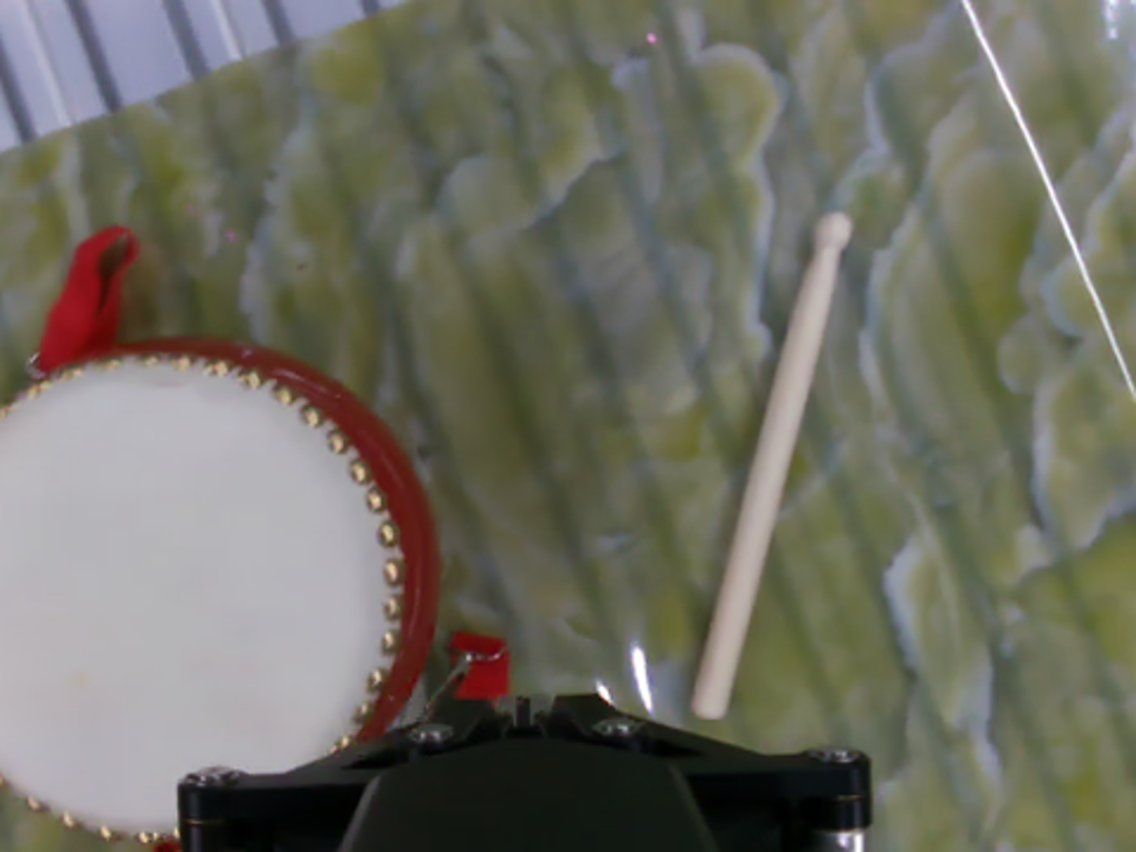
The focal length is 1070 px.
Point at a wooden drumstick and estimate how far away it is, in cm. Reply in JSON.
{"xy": [810, 318], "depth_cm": 46.5}
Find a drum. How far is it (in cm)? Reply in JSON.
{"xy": [178, 578], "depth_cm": 35.9}
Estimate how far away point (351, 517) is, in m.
0.363
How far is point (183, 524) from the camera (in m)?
0.359
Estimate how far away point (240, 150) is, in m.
0.470
